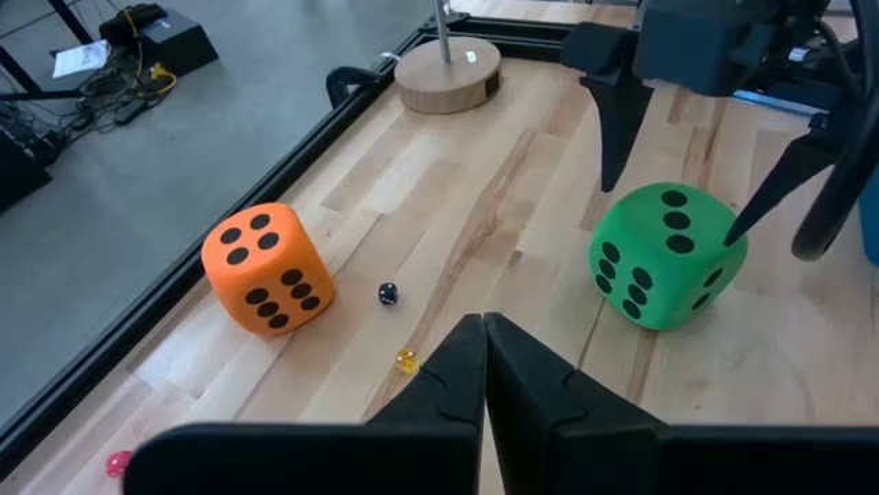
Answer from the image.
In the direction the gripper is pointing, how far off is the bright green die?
169 mm
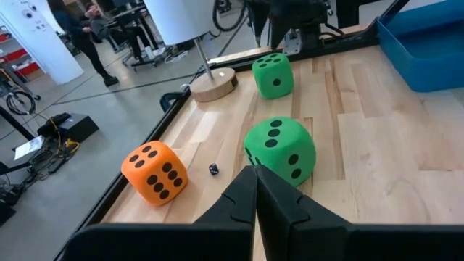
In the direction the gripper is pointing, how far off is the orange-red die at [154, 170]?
224 mm
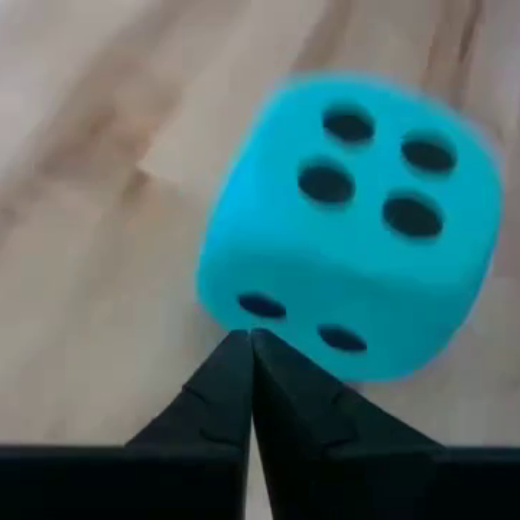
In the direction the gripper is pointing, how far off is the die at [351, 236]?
24 mm
